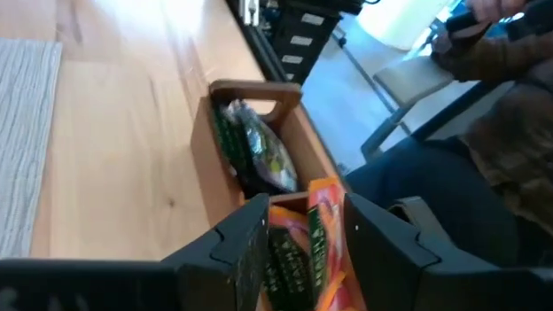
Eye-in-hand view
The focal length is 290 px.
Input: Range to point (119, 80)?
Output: 23.8 centimeters
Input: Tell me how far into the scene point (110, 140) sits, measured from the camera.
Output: 20.3 centimeters
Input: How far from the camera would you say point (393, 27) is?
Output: 252.8 centimeters
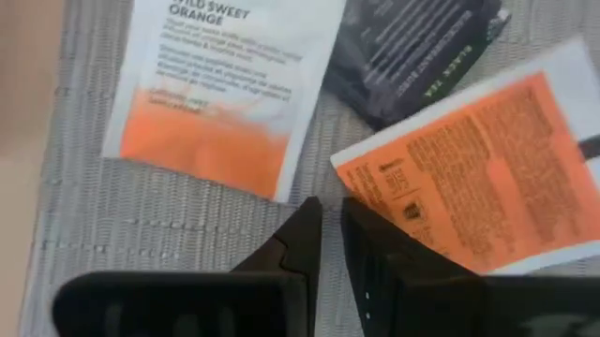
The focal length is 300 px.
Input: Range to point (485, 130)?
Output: 10.5 centimeters
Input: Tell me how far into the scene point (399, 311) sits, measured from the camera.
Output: 6.0 centimeters
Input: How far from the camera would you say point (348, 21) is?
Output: 10.8 centimeters
